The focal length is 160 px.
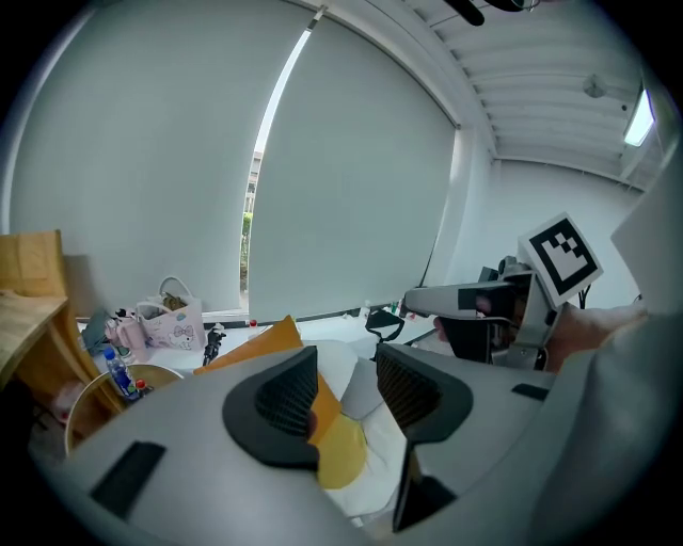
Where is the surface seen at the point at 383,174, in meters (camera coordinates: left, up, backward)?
(-0.254, 0.645, -0.938)

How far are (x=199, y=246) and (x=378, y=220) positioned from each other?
1.045m

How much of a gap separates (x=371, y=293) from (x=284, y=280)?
27.80 inches

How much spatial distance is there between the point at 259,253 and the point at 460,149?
2.191 m

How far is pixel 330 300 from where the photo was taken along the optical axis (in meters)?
1.060

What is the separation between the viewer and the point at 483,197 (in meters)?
1.577

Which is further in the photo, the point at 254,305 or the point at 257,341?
the point at 254,305

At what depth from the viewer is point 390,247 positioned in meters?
1.204

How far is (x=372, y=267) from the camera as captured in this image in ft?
3.834

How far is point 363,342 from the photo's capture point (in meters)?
1.104

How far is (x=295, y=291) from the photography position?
2.924 ft

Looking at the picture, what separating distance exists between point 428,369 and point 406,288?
1.592m

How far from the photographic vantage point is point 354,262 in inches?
41.81

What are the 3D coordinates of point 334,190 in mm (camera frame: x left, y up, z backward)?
(53, 447, -810)

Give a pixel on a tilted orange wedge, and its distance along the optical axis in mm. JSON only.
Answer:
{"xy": [265, 337], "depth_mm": 516}

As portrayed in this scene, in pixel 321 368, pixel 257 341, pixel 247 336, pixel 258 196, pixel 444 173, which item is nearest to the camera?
pixel 257 341

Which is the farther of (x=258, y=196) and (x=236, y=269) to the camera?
(x=236, y=269)

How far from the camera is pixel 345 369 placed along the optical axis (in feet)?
2.521
